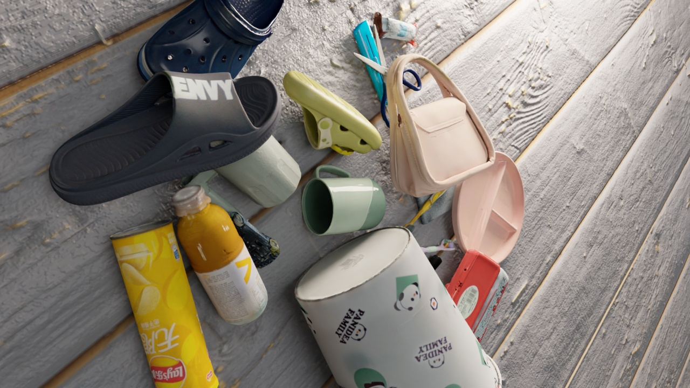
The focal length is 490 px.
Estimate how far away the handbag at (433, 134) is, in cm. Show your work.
Edges: (420, 54), (420, 197)
Physical size ≈ 24.0 cm
Size in the image = 197 − 54 = 143 px
Depth = focal length × physical size ÷ size in the image = 490 × 24.0 ÷ 143 = 82.2 cm
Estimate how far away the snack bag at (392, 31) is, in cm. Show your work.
Edges: (373, 23), (415, 37)
Physical size ≈ 7.6 cm
Size in the image = √((415 − 373)² + (37 − 23)²) = 44 px
Depth = focal length × physical size ÷ size in the image = 490 × 7.6 ÷ 44 = 84.6 cm
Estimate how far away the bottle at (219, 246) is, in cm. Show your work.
Edges: (184, 187), (251, 321)
Physical size ≈ 18.4 cm
Size in the image = √((251 − 184)² + (321 − 187)²) = 150 px
Depth = focal length × physical size ÷ size in the image = 490 × 18.4 ÷ 150 = 60.1 cm
